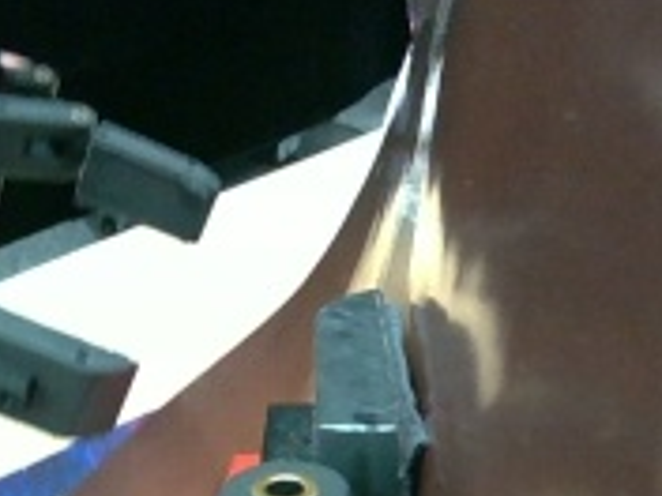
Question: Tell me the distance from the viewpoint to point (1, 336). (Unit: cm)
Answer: 16.0 centimetres

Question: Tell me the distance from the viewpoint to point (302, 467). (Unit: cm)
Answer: 7.4 centimetres

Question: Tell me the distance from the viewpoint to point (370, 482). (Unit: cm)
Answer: 8.2 centimetres

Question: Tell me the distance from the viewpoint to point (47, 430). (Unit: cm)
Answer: 16.6 centimetres

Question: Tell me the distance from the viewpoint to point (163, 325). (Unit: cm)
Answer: 35.3 centimetres

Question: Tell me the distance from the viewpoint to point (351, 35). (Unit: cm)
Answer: 161.9 centimetres

